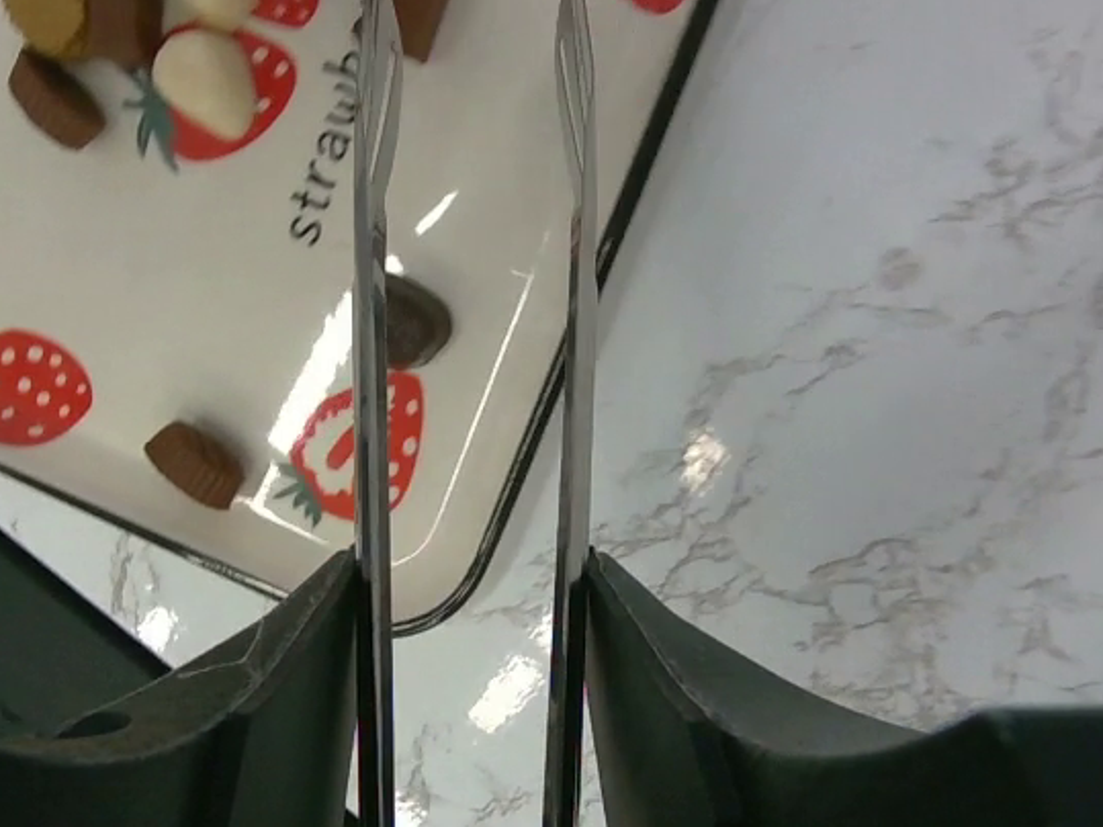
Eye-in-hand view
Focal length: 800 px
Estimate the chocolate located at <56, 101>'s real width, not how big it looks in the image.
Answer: 0.8 inches
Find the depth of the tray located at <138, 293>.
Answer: 11.6 inches
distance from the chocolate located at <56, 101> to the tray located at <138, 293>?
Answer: 2.6 inches
